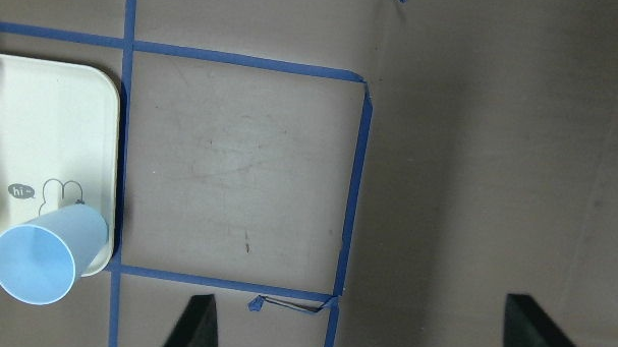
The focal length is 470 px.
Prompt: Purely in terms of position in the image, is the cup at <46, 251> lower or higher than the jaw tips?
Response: higher

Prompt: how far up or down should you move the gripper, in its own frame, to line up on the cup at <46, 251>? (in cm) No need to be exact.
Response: 10 down

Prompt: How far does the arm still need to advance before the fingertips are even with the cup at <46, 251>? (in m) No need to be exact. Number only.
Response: 0.30

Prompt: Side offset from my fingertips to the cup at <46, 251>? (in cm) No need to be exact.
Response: 30 to the left

